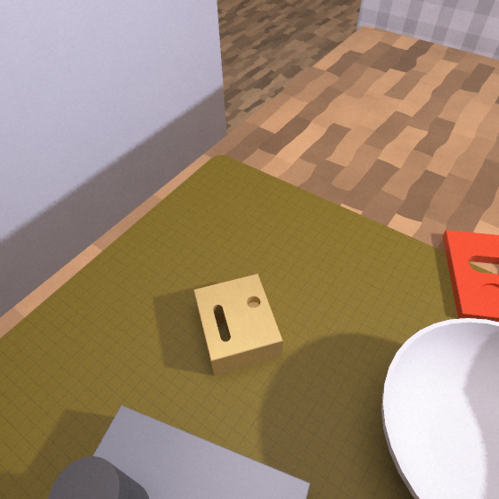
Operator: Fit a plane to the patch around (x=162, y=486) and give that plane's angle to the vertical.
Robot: 90°.
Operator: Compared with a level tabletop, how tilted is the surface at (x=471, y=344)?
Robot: 67°.
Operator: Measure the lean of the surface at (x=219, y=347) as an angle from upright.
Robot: 90°.
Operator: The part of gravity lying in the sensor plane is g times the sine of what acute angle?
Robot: 39°.
